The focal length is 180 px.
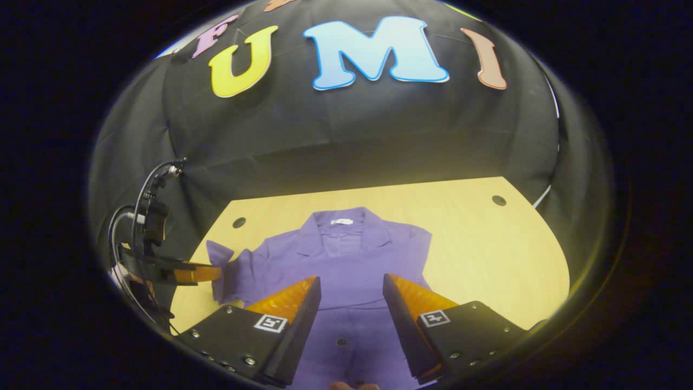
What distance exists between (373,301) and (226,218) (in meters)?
0.589

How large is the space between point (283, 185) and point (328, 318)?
51.7cm

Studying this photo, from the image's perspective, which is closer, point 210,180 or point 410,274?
point 410,274

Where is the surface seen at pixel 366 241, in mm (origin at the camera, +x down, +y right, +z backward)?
(107, 41, -374)

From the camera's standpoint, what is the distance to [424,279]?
271 mm

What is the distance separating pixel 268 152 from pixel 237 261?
0.397m

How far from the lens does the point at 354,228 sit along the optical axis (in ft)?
1.384

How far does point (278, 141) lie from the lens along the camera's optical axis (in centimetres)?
49.4

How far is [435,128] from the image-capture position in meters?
0.417

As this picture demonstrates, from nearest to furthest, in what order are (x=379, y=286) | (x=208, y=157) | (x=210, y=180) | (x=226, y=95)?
1. (x=379, y=286)
2. (x=226, y=95)
3. (x=208, y=157)
4. (x=210, y=180)

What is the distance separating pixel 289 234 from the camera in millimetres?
428

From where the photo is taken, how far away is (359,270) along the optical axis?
312 mm

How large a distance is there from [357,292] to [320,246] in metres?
0.152

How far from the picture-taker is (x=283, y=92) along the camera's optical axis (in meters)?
0.390

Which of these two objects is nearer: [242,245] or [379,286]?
[379,286]

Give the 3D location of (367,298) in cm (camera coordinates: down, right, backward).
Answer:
(19.4, 3.5, -25.5)

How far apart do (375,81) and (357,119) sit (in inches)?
5.35

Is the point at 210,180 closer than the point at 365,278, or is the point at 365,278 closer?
the point at 365,278

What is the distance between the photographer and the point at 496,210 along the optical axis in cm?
37.9

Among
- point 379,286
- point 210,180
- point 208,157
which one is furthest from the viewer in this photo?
point 210,180

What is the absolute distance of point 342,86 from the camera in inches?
14.55

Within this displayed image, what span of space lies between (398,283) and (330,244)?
287 millimetres

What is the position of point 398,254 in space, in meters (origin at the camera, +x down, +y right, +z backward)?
(0.128, 0.105, -0.330)
